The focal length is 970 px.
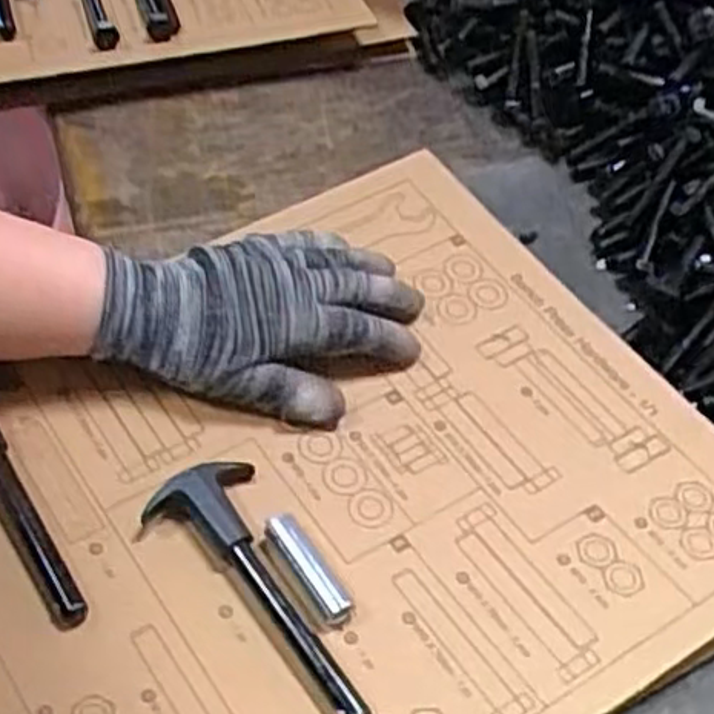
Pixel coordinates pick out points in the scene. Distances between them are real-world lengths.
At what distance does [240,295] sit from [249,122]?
23.4 centimetres

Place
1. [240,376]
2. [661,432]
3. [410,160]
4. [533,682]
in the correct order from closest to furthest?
[533,682]
[240,376]
[661,432]
[410,160]

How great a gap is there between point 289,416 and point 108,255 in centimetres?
11.2

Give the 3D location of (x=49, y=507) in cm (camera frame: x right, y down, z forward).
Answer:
(-13.5, 6.6, 41.0)

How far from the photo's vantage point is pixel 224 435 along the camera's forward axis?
453 millimetres

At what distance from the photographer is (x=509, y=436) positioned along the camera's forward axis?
1.552ft

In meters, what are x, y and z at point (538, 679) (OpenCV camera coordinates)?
(0.073, 0.131, 0.393)

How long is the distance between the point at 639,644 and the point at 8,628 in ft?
0.858

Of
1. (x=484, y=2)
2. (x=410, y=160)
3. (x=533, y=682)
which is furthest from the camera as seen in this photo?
(x=484, y=2)

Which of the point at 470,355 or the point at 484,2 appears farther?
the point at 484,2

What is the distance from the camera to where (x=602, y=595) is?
42.5 centimetres

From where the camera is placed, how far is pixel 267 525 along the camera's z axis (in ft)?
1.376

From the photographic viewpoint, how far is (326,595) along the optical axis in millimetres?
400

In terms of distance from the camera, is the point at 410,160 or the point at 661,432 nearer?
the point at 661,432

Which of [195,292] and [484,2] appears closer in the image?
[195,292]

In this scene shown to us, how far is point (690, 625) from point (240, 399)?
0.218 m

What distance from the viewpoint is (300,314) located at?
0.458m

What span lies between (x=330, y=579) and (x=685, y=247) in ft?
1.014

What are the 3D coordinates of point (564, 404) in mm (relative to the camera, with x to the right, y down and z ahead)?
(100, 25, 491)

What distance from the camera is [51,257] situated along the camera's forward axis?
41.7 centimetres

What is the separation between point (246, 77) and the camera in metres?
0.665

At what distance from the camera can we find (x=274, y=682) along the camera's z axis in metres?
0.377

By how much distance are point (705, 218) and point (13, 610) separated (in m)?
0.438
